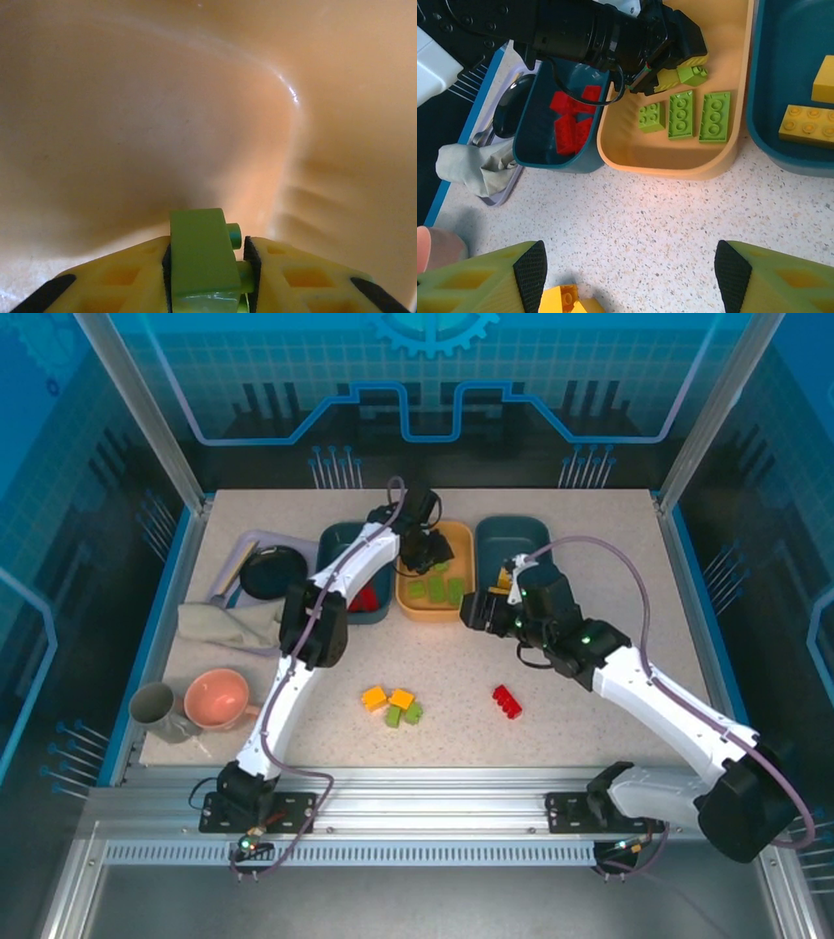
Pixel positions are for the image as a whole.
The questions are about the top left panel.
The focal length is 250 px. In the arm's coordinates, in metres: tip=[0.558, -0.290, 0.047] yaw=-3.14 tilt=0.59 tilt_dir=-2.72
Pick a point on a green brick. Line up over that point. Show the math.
Green brick: at (199, 248)
Spot straight below the gripper: (212, 249)
Gap right in the picture ~ -0.009 m
Gap up in the picture ~ 0.008 m
Picture right, in the arm's axes = (cos(yaw), sin(yaw)) = (cos(-3.14), sin(-3.14)) = (-1.000, -0.002)
Picture up, in the arm's axes = (-sin(yaw), cos(yaw)) = (0.002, -1.000)
Move = gap right * picture right + gap up * picture up = -0.009 * (-1.000, -0.002) + 0.008 * (0.002, -1.000) = (0.009, -0.008) m
Goal = tip + move = (0.558, -0.290) + (0.009, -0.008) = (0.567, -0.298) m
Distance to move = sqrt(0.009**2 + (-0.008)**2) = 0.012 m
Already lined up (within 0.02 m)? 0.012 < 0.02, so yes
